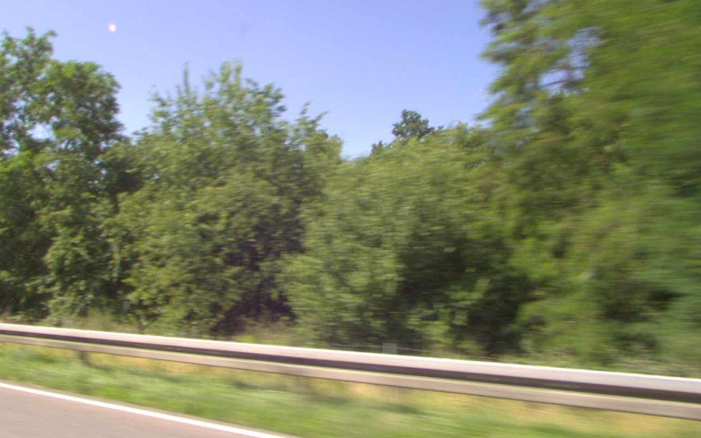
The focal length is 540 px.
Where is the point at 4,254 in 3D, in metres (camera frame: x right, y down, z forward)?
(-14.80, 1.38, 21.59)

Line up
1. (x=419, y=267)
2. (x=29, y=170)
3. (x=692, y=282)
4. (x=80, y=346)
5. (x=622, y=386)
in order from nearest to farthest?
(x=80, y=346) < (x=692, y=282) < (x=622, y=386) < (x=419, y=267) < (x=29, y=170)

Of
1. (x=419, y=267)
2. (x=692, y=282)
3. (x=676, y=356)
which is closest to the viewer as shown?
(x=692, y=282)

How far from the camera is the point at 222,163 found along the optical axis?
66.5 ft

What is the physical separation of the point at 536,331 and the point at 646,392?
4.53 metres

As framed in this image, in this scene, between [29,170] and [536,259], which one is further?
[29,170]

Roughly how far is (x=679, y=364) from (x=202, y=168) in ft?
52.4

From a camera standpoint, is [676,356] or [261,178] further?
[261,178]

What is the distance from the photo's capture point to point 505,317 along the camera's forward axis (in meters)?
17.3

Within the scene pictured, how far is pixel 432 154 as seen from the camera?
682 inches

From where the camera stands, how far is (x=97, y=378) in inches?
283

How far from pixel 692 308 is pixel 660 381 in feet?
11.0

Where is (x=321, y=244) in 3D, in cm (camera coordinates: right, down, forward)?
(-92, 75, 1634)

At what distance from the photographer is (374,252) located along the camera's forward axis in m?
15.5

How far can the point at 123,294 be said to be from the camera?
20.4 m

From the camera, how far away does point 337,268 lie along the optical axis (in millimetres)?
15141

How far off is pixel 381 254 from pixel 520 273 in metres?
4.54

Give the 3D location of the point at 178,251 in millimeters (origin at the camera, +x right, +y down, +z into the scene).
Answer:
(-5943, 1075, 18054)

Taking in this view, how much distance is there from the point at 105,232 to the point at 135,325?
4.34 metres

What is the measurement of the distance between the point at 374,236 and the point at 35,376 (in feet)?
31.6

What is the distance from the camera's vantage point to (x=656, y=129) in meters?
10.9

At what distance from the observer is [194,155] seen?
20607mm
